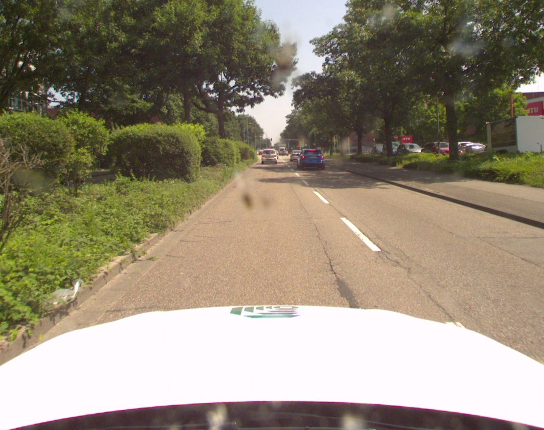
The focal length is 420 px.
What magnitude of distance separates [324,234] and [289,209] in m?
3.24

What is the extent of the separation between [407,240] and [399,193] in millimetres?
7729

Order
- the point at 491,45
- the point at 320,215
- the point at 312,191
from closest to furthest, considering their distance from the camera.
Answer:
the point at 320,215, the point at 312,191, the point at 491,45

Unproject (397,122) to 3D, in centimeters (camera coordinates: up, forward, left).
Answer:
(712, 3231, -977)

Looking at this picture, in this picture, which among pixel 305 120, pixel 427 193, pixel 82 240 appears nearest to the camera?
pixel 82 240

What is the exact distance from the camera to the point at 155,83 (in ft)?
57.6

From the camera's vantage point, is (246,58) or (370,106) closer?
(246,58)

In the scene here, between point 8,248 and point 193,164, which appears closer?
point 8,248

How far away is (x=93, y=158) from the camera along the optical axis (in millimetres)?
10639

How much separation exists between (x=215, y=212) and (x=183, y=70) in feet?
33.0

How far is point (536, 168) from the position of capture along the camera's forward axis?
14.1 metres

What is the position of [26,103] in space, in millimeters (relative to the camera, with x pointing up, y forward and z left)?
(11169, 40696, 25206)

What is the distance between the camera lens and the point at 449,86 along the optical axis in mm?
21698

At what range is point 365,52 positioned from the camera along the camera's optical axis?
18.6 meters

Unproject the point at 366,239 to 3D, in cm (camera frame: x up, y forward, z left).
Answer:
(-38, 735, -160)

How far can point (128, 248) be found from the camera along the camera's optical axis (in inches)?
236

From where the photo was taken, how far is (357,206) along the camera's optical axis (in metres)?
11.4

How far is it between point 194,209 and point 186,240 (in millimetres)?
3215

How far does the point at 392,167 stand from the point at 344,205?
665 inches

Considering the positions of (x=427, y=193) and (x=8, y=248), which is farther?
(x=427, y=193)

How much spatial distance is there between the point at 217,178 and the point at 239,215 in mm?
7644

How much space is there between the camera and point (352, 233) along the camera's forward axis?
7783 millimetres

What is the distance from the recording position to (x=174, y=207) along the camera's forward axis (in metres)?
8.60
